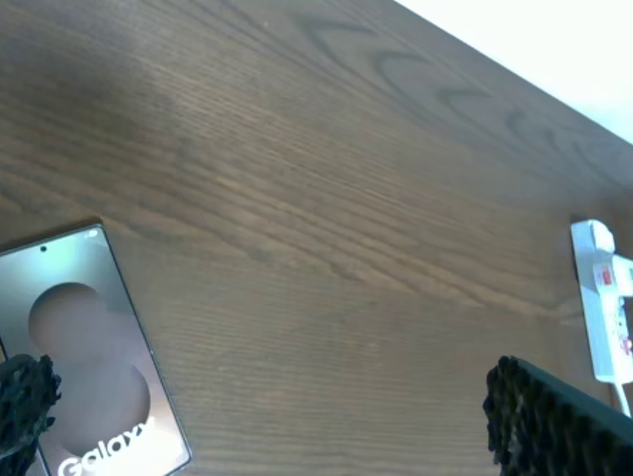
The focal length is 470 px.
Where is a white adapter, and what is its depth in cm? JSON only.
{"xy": [613, 281], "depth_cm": 56.0}
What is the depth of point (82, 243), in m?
0.293
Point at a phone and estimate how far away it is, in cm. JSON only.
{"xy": [62, 313], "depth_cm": 27.9}
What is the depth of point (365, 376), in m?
0.393
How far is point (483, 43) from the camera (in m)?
0.620
